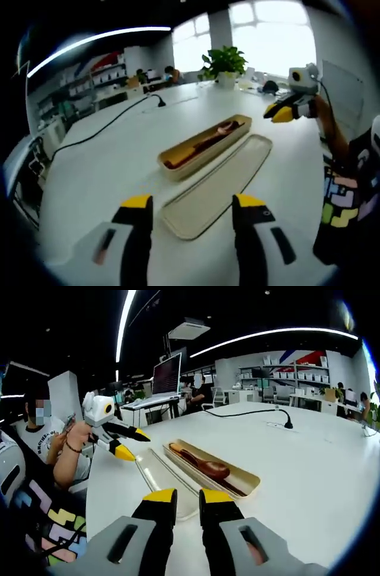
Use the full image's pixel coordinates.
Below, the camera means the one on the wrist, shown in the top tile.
Estimate the distance from the camera to the beige cutlery case at (178, 173). (in cm) A rough figure will do. Use a full sentence.
The beige cutlery case at (178, 173) has a depth from the camera of 17 centimetres.
Depth-wise, the potted plant at (224, 59) or the plug at (161, 102): which comes first? Use a full sentence.
From the camera's viewpoint, the closer of the potted plant at (224, 59) and the plug at (161, 102) is the plug.
Estimate depth: point (243, 189). (in cm) A rough figure will do. Use a full sentence.
In camera coordinates, point (243, 189) has a depth of 15 centimetres.
Does point (171, 201) appear deeper in the image than the wooden spoon at (228, 127)? Return a boolean.
false
How far apart, point to point, are the potted plant at (224, 59) and the plug at (161, 102)? (in cm) A rough figure will do. Use a full sentence.
The distance separating the potted plant at (224, 59) and the plug at (161, 102) is roughly 65 centimetres.
